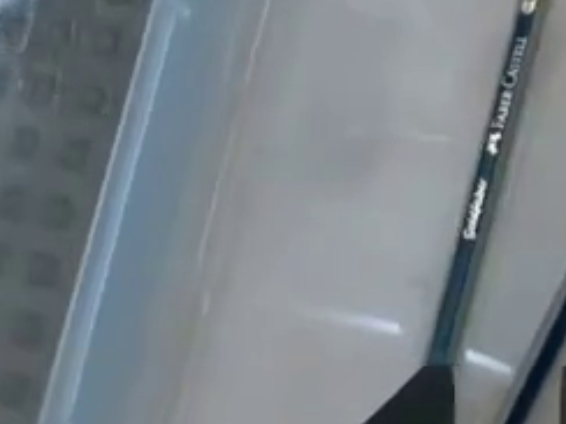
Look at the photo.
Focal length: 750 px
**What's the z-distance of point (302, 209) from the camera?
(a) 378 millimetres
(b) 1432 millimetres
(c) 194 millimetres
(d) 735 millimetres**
c

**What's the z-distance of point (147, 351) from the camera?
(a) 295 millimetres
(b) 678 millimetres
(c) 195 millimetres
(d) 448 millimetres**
c

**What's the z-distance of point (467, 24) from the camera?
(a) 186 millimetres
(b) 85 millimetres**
a

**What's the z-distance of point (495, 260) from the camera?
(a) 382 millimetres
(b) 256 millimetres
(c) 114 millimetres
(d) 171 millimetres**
d

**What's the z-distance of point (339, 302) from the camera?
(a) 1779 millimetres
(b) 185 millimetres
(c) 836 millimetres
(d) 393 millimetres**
b

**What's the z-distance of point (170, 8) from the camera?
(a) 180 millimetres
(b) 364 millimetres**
a

